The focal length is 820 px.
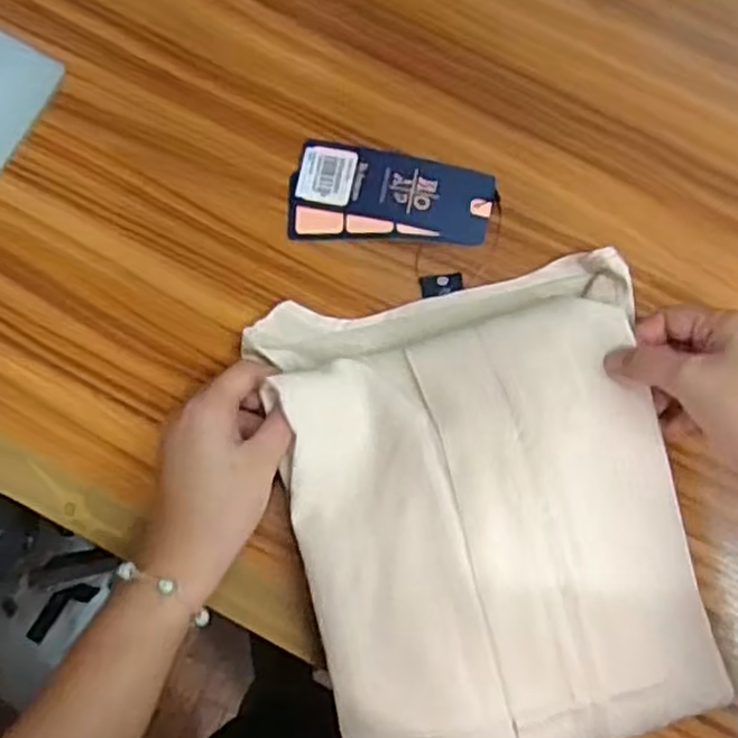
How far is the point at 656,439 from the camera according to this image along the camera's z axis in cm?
43.5

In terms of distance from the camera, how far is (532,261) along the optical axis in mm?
492

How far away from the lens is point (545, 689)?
0.412 meters

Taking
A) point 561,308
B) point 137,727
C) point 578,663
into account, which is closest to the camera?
point 137,727

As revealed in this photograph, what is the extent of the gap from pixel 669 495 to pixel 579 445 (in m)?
0.056

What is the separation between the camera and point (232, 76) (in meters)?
0.521

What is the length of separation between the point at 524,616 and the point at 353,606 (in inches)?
3.49

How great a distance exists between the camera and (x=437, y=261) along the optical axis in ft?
1.621

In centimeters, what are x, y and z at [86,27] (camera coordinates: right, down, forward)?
(-17.6, -21.4, 52.2)

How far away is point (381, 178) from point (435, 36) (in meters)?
0.111

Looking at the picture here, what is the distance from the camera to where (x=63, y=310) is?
0.497 meters

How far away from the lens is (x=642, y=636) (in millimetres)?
417

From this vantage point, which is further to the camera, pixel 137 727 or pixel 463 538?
pixel 463 538

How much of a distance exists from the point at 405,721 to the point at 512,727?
5.4 cm

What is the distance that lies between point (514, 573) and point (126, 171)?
333 millimetres

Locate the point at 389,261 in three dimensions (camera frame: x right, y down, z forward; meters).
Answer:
(0.013, -0.065, 0.496)

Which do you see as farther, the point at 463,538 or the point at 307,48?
the point at 307,48

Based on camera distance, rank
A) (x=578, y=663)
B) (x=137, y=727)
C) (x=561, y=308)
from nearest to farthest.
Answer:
1. (x=137, y=727)
2. (x=578, y=663)
3. (x=561, y=308)

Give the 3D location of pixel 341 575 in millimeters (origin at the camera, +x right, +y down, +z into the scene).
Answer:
(-14, 109, 431)

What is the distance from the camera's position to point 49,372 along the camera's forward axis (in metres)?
0.488

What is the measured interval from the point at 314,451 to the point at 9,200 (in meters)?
0.245

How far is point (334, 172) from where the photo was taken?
0.501 meters

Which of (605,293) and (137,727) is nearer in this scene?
(137,727)
